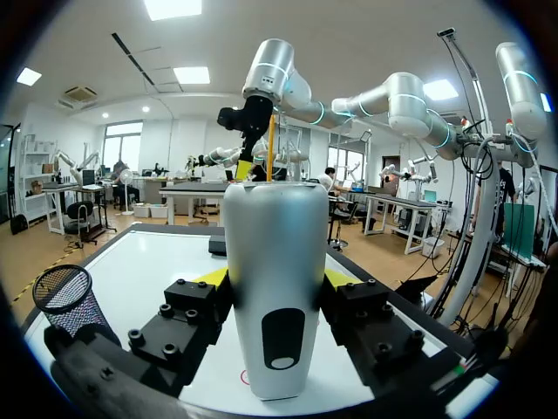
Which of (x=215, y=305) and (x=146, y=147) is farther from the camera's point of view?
(x=146, y=147)

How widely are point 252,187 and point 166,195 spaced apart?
5.478 feet

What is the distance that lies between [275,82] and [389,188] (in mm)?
6299

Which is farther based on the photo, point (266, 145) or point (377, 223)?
point (377, 223)

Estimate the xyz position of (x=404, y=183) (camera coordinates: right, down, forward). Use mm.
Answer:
(4179, -668, 5045)

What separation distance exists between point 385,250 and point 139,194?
17.705 feet

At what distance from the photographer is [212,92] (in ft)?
10.296

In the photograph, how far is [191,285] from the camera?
0.078 m

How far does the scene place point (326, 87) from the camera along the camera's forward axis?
2821 mm

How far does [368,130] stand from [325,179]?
5.575 feet

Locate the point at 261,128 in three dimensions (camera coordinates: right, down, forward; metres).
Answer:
(-0.036, -0.155, 0.357)

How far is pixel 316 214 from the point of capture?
0.274ft

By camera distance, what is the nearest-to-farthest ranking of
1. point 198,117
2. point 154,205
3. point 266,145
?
point 266,145 → point 154,205 → point 198,117

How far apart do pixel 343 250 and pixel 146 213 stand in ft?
12.010

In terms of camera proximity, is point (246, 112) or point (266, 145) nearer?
point (246, 112)

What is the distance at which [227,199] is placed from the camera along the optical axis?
3.38 inches

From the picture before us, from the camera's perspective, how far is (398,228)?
10.549 feet

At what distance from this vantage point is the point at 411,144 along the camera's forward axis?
4.555 m

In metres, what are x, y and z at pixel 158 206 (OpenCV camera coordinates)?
(-2.434, 0.050, 3.167)

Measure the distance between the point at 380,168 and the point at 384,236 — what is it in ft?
10.791

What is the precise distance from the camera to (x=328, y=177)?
413.7cm

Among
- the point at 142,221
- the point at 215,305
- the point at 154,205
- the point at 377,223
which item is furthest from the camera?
the point at 377,223

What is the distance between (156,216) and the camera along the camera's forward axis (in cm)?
310.1
